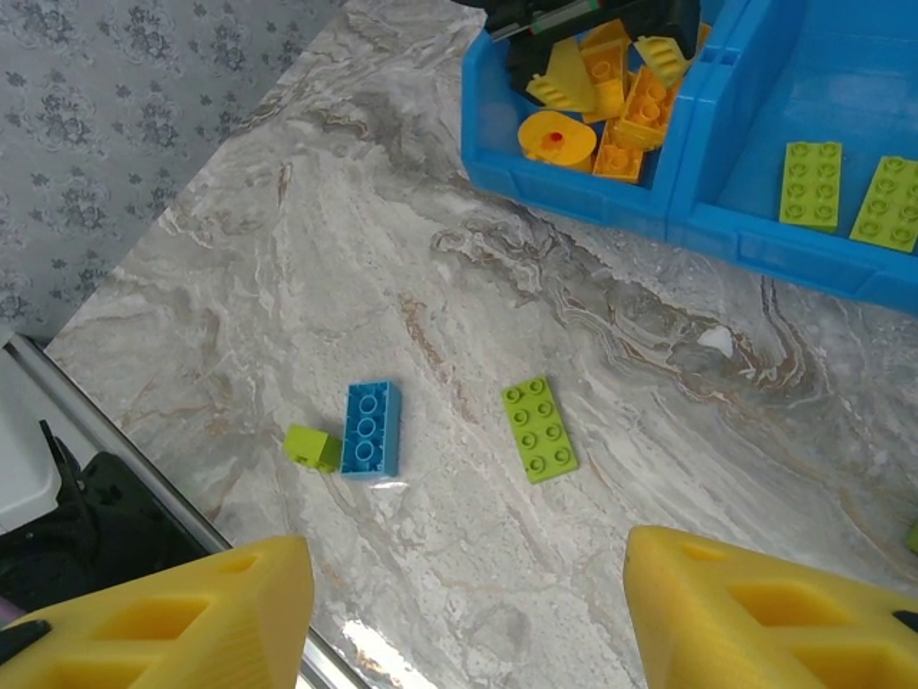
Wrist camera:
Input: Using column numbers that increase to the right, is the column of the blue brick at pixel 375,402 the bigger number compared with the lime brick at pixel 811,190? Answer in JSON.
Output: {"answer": "no"}
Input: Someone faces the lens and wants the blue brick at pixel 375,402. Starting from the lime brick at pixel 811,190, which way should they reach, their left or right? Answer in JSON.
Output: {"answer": "right"}
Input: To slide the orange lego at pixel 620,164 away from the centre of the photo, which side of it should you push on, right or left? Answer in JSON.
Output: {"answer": "left"}
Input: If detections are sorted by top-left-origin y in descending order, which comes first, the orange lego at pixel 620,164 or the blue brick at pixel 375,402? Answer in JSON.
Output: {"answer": "the blue brick"}
